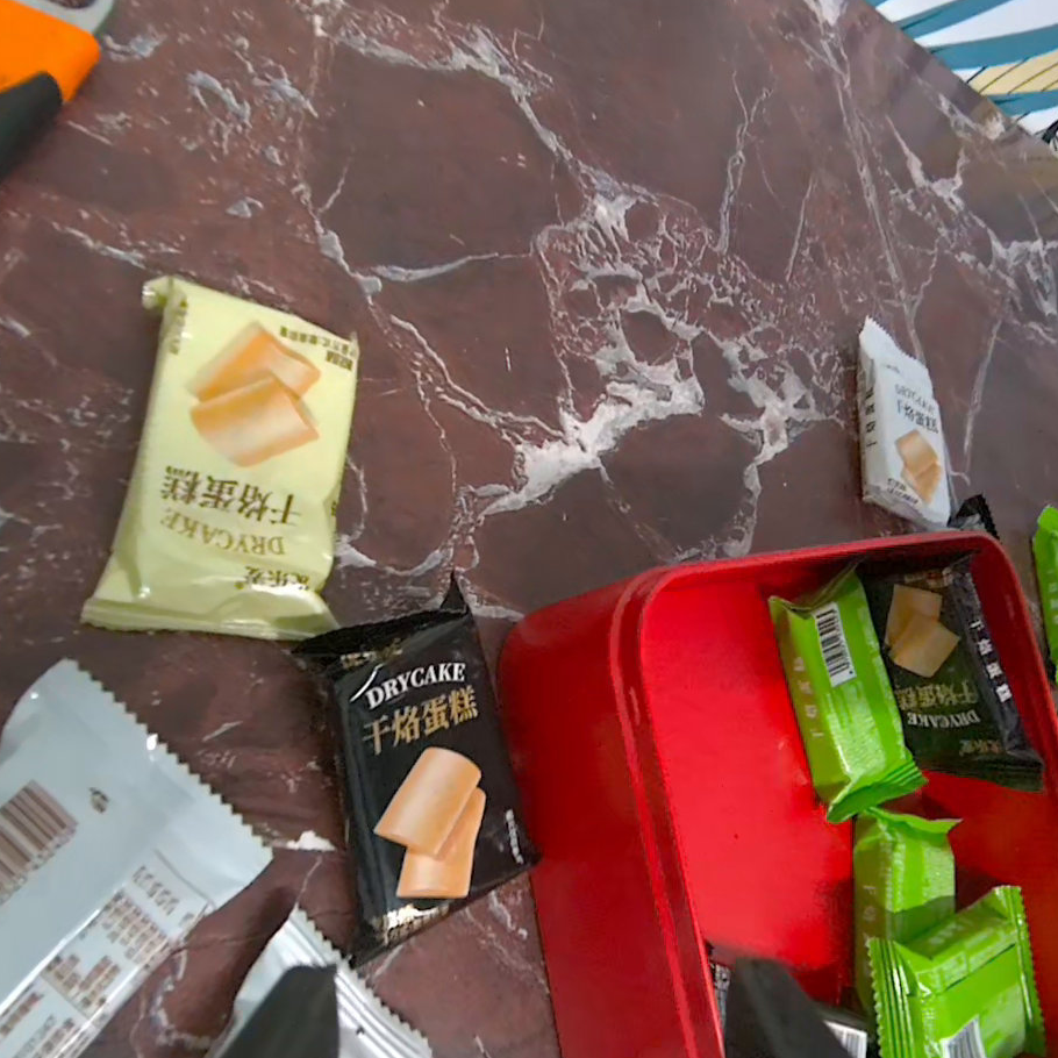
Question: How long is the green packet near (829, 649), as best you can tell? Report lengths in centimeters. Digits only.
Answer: 7.4

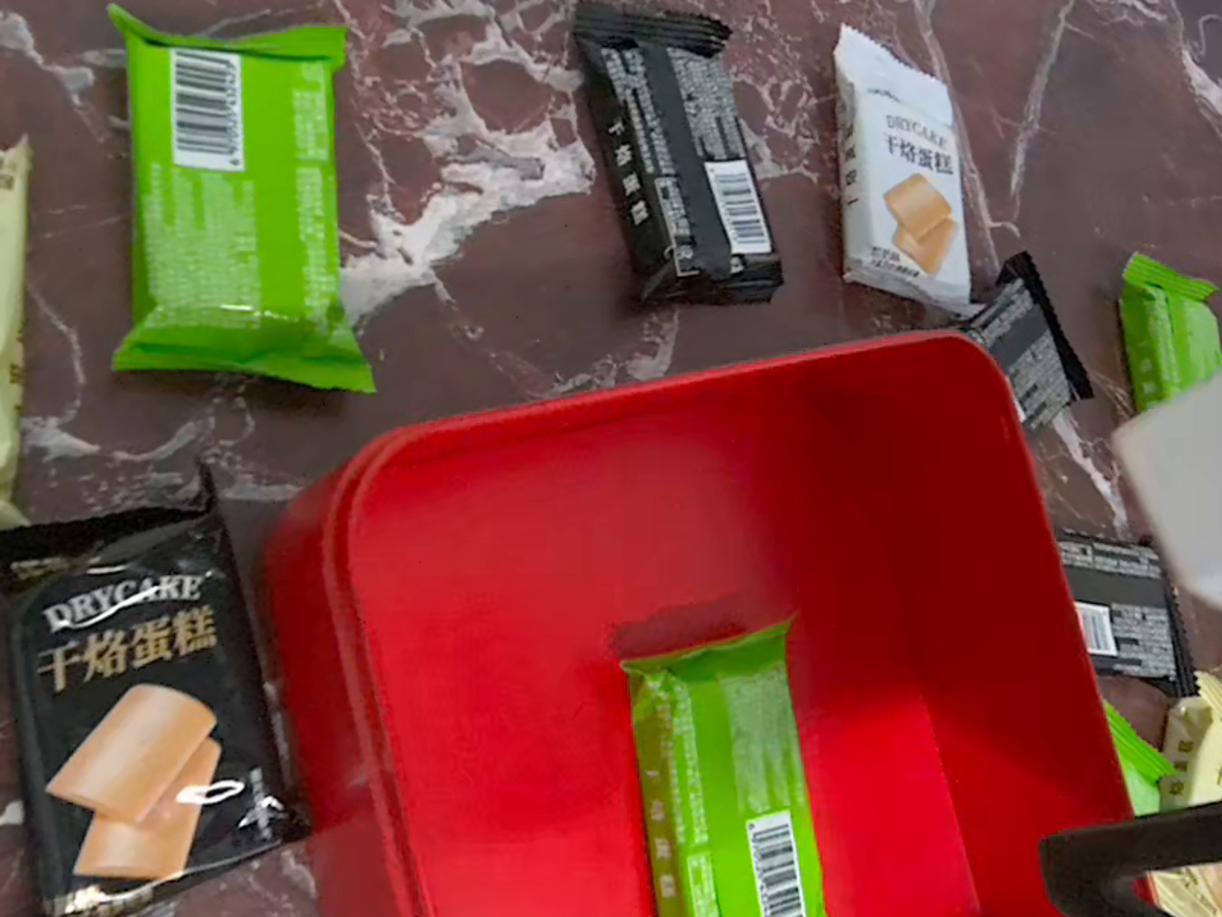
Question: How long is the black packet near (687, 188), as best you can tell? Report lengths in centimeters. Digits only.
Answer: 8.3

